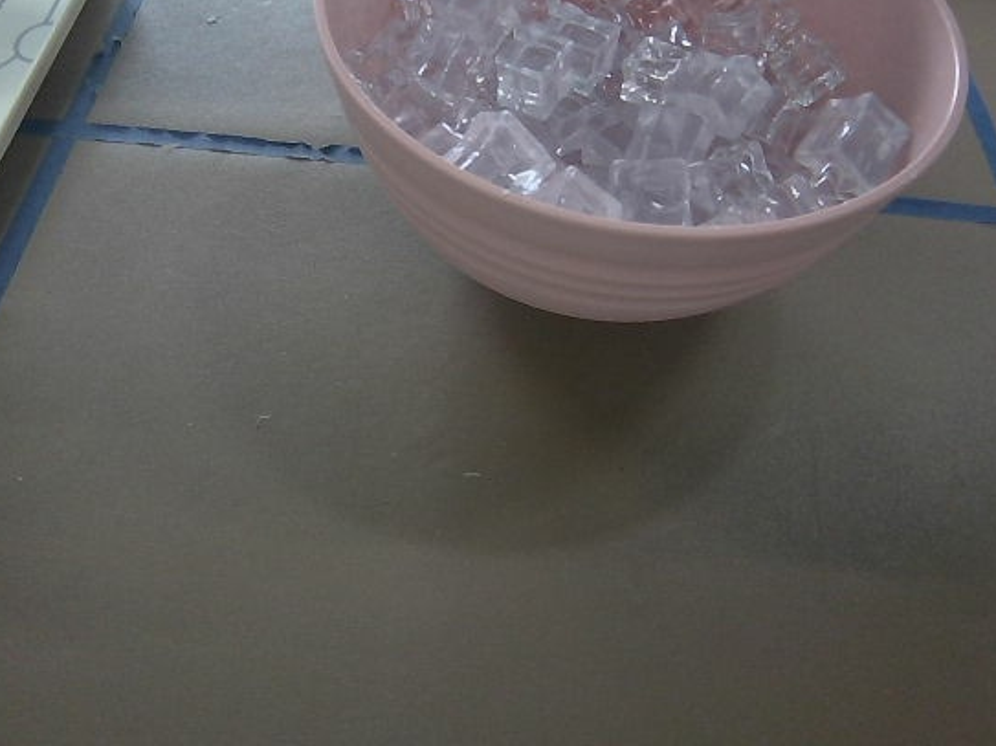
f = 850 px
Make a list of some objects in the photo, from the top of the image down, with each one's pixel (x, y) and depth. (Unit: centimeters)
clear ice cube: [741, 30], 31.1 cm
clear ice cube: [591, 50], 29.9 cm
clear ice cube: [650, 65], 29.9 cm
clear ice cube: [529, 65], 29.5 cm
clear ice cube: [804, 66], 30.7 cm
clear ice cube: [729, 92], 29.1 cm
clear ice cube: [663, 132], 28.2 cm
clear ice cube: [600, 134], 28.4 cm
clear ice cube: [853, 145], 26.5 cm
clear ice cube: [496, 145], 23.6 cm
clear ice cube: [571, 189], 23.5 cm
clear ice cube: [652, 191], 25.8 cm

